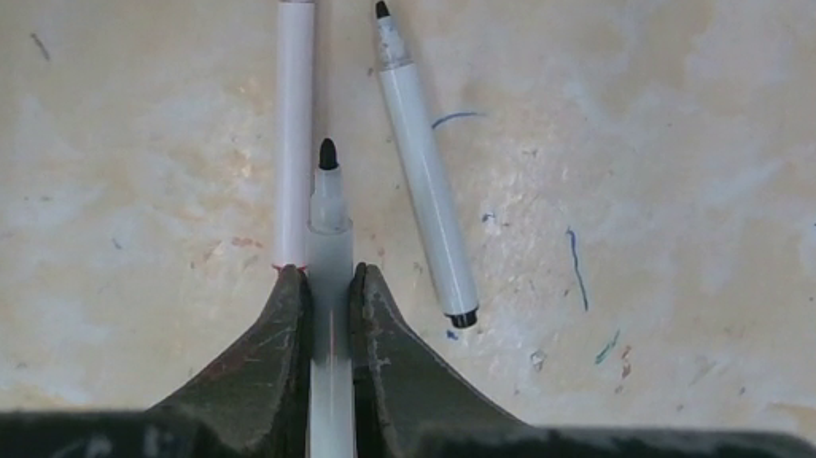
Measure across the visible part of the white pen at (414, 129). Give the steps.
Real span ~ 8.7 cm
Opposite edges: (381, 0), (465, 327)
Span in the image = sqrt((465 - 381)**2 + (327 - 0)**2) = 338 px
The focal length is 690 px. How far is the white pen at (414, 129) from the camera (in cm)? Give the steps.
Distance from the camera = focal length * real span / span in the image = 690 * 8.7 / 338 = 17.8 cm
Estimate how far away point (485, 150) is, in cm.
17.9
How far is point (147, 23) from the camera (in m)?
0.172
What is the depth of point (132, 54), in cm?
17.4
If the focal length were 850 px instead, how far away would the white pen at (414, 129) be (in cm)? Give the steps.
Distance from the camera = focal length * real span / span in the image = 850 * 8.7 / 338 = 21.9 cm
